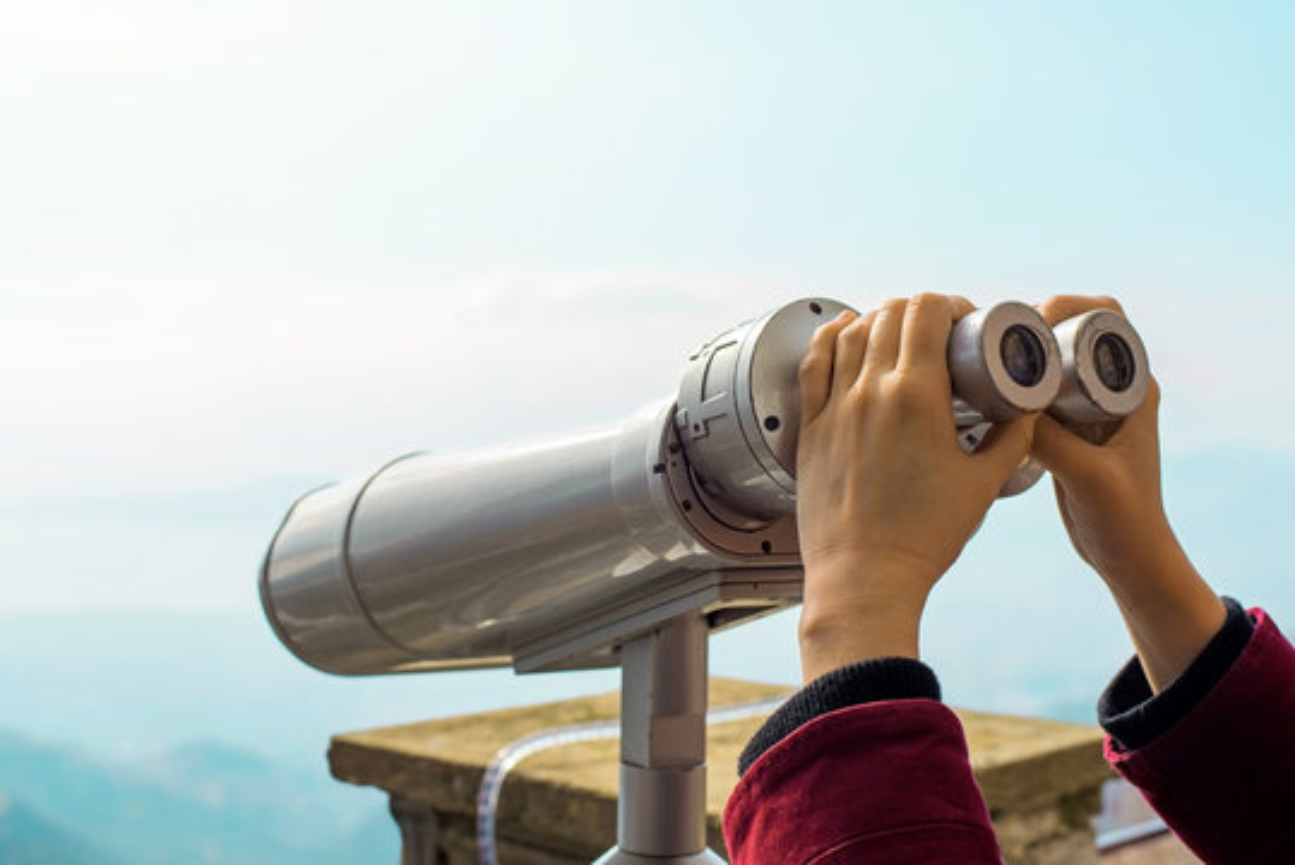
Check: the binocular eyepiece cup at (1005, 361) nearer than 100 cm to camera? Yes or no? yes
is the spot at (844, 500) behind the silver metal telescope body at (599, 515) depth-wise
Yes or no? no
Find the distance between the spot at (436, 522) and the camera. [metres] I'd say 1.197 m.
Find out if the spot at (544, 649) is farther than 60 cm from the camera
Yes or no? yes
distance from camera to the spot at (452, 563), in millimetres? I'd say 1184 mm.
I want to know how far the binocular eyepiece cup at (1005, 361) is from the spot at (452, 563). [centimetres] Just about 42.9 cm.
